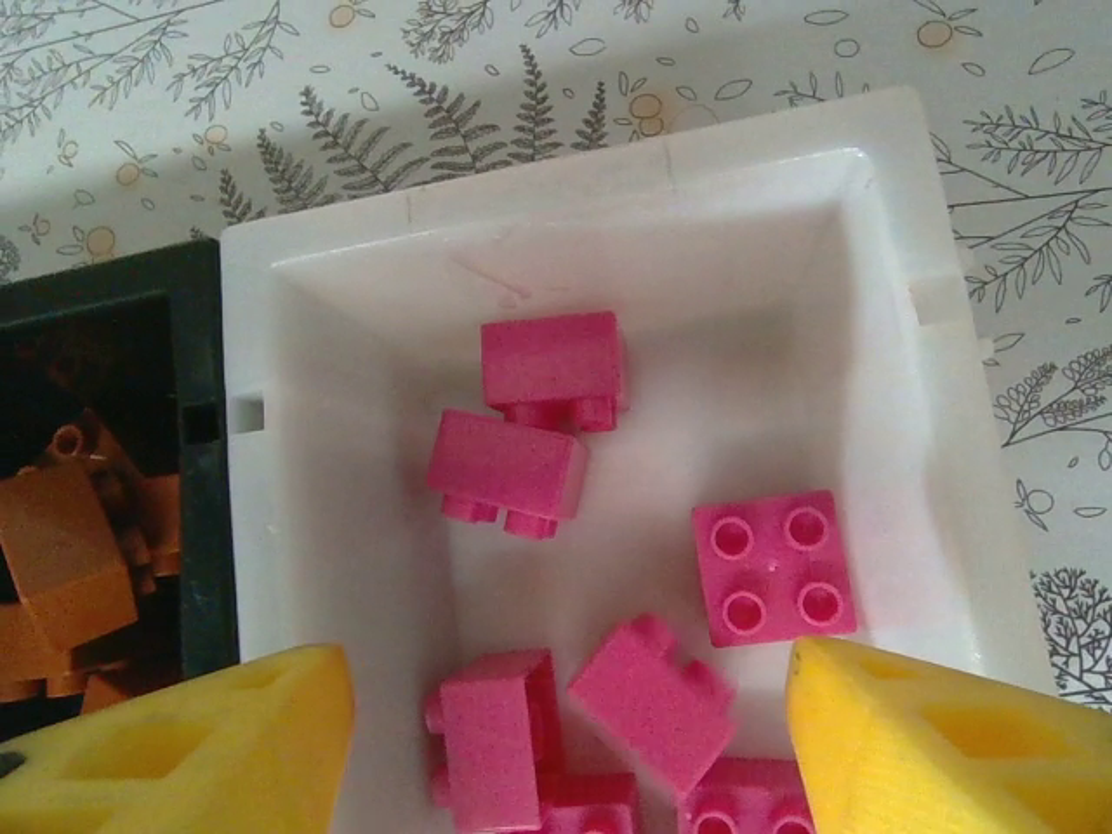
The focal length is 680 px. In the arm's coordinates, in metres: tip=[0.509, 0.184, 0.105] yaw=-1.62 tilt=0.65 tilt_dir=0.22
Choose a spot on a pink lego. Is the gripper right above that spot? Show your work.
Pink lego: pixel (774, 574)
Going straight down, the gripper lands at: (618, 624)
Offset right in the image ≈ 0.035 m
Offset up in the image ≈ 0.010 m
Image right, in the arm's axes = (cos(yaw), sin(yaw)) = (cos(-1.62), sin(-1.62)) = (-0.049, -0.999)
Image up, in the arm's axes = (-sin(yaw), cos(yaw)) = (0.999, -0.049)
Move = offset right × image right + offset up × image up = 0.035 × (-0.049, -0.999) + 0.010 × (0.999, -0.049) = (0.008, -0.035) m
Goal = tip + move = (0.509, 0.184) + (0.008, -0.035) = (0.517, 0.149) m
Length of the move = √(0.008² + (-0.035)²) = 0.036 m
Lined up (within 0.02 m)? 0.036 ≥ 0.02, so no
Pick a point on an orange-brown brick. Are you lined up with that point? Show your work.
Orange-brown brick: pixel (59, 546)
Going straight down, the gripper lands at: (618, 624)
Offset right in the image ≈ -0.118 m
Offset up in the image ≈ 0.018 m
Image right, in the arm's axes = (cos(yaw), sin(yaw)) = (cos(-1.62), sin(-1.62)) = (-0.049, -0.999)
Image up, in the arm's axes = (-sin(yaw), cos(yaw)) = (0.999, -0.049)
Move = offset right × image right + offset up × image up = -0.118 × (-0.049, -0.999) + 0.018 × (0.999, -0.049) = (0.024, 0.117) m
Goal = tip + move = (0.509, 0.184) + (0.024, 0.117) = (0.533, 0.301) m
Length of the move = √(0.024² + 0.117²) = 0.119 m
Lined up (within 0.02 m)? 0.119 ≥ 0.02, so no
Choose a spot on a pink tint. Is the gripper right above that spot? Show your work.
Pink tint: pixel (492, 464)
Going straight down, the gripper lands at: (618, 624)
Offset right in the image ≈ -0.026 m
Offset up in the image ≈ 0.035 m
Image right, in the arm's axes = (cos(yaw), sin(yaw)) = (cos(-1.62), sin(-1.62)) = (-0.049, -0.999)
Image up, in the arm's axes = (-sin(yaw), cos(yaw)) = (0.999, -0.049)
Move = offset right × image right + offset up × image up = -0.026 × (-0.049, -0.999) + 0.035 × (0.999, -0.049) = (0.036, 0.024) m
Goal = tip + move = (0.509, 0.184) + (0.036, 0.024) = (0.545, 0.208) m
Length of the move = √(0.036² + 0.024²) = 0.043 m
Lined up (within 0.02 m)? 0.043 ≥ 0.02, so no
